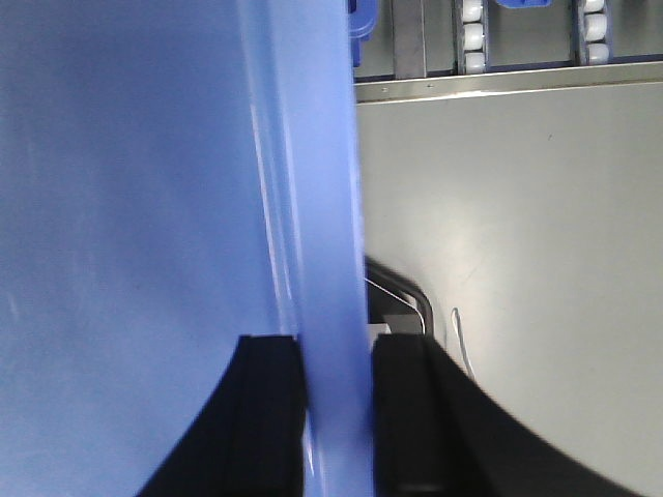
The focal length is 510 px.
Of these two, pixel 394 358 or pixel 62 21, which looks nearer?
pixel 394 358

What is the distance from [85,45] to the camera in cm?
16.3

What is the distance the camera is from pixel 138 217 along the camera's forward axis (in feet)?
0.580

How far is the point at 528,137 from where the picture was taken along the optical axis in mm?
945

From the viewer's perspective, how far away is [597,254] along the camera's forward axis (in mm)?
952

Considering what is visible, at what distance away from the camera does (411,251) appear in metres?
1.092

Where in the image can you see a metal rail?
(518, 83)

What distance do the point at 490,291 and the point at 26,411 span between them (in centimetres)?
91.6

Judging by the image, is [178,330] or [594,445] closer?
[178,330]

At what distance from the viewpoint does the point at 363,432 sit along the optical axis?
0.360ft

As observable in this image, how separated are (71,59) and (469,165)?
2.830 feet

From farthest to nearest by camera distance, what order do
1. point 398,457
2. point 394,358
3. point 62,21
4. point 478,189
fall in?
1. point 478,189
2. point 62,21
3. point 394,358
4. point 398,457

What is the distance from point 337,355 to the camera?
108 mm

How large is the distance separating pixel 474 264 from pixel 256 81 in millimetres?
895

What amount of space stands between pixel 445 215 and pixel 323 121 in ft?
3.061

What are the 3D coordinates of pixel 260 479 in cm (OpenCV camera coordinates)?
(-1.0, 3.5, 7.2)

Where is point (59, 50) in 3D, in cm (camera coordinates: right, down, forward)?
(-8.5, -5.7, 16.3)

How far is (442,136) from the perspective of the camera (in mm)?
948
